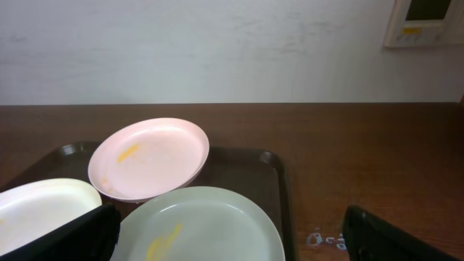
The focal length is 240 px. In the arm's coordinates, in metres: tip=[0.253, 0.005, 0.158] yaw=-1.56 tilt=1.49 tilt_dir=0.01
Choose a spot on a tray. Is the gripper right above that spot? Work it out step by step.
Tray: at (239, 170)
Where the gripper would land: below the picture
Offset right in the picture ≈ 0.009 m
Offset up in the picture ≈ 0.238 m
Picture right, in the arm's axes = (cos(yaw), sin(yaw)) = (cos(-1.56), sin(-1.56)) = (0.011, -1.000)
Picture up, in the arm's axes = (-sin(yaw), cos(yaw)) = (1.000, 0.011)
Move = offset right × picture right + offset up × picture up = 0.009 × (0.011, -1.000) + 0.238 × (1.000, 0.011) = (0.238, -0.006) m
New position = tip + move = (0.253, 0.005) + (0.238, -0.006) = (0.491, -0.001) m
Distance to move = √(0.238² + (-0.006)²) = 0.238 m
Lined up (within 0.02 m)? 0.238 ≥ 0.02, so no
